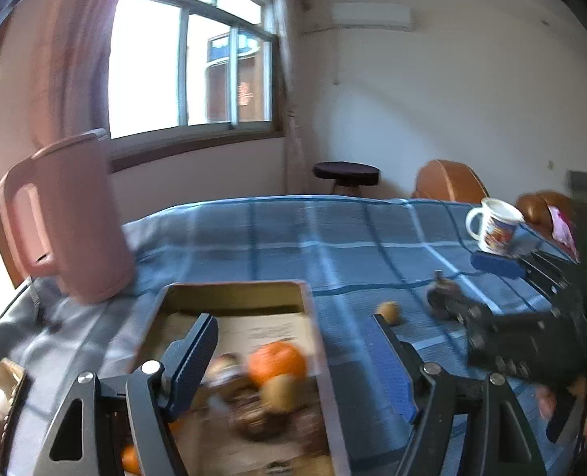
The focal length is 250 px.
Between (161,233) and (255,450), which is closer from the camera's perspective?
(255,450)

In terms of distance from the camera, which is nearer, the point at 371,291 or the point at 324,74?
the point at 371,291

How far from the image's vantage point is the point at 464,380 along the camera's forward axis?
0.215ft

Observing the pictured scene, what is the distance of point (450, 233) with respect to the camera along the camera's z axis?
43.3cm

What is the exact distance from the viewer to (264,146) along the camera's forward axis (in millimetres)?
2050

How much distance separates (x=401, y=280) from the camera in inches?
12.67

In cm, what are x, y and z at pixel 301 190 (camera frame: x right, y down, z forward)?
(8.6, -49.9, 253.9)

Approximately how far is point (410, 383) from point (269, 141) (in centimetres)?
225.6

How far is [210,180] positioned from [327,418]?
5.179 feet

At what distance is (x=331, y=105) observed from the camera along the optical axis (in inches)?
90.60

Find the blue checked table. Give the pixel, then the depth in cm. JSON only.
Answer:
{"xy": [327, 232], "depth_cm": 40.4}

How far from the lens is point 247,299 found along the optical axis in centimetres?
25.1

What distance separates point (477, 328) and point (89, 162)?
416 mm

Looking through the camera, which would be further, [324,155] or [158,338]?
[324,155]

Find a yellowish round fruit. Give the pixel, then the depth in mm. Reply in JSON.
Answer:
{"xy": [281, 393], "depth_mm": 133}

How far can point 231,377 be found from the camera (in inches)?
6.08

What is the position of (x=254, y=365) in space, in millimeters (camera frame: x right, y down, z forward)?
(-30, 97, 168)

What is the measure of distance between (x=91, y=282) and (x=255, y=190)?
73.03 inches

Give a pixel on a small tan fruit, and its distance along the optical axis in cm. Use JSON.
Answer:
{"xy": [390, 311], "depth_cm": 23.9}

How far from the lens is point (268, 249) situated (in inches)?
14.77
